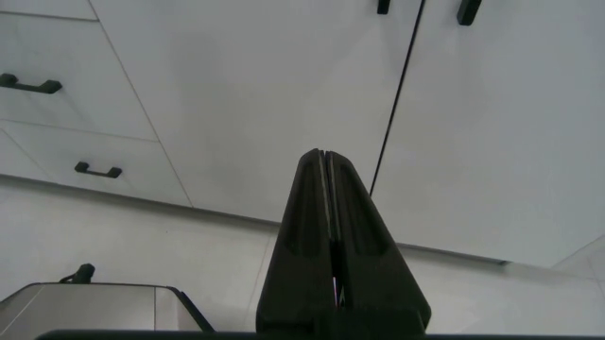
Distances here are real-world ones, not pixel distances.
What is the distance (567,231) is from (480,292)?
24.1 centimetres

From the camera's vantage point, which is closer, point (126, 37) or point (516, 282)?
point (126, 37)

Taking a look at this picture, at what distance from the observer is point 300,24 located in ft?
1.170

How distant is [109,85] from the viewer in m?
0.478

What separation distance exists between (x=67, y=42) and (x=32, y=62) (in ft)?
0.315

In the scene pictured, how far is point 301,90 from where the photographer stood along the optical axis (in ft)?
1.404

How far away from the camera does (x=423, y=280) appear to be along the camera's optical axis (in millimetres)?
734

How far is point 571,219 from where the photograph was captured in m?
0.541

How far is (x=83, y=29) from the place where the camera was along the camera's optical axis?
40.6cm

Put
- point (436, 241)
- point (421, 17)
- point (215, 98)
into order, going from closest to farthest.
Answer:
point (421, 17)
point (215, 98)
point (436, 241)

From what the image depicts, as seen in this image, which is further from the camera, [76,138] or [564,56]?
[76,138]

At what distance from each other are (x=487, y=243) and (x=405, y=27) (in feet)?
1.665

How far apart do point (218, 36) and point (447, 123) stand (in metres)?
0.326

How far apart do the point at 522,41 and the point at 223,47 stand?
343 mm

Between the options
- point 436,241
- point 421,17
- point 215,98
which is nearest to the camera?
point 421,17

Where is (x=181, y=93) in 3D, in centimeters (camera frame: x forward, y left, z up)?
(46.4, 18.1, 11.7)

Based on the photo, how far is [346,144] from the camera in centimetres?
49.5

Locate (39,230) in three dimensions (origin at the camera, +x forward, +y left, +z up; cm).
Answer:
(79.9, 68.0, -15.4)

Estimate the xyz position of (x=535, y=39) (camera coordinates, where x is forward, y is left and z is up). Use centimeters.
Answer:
(32.9, -24.9, 14.1)

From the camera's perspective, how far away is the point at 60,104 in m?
0.532

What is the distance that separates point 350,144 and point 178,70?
275mm

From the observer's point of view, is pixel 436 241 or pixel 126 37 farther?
pixel 436 241

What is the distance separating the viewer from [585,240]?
567 mm
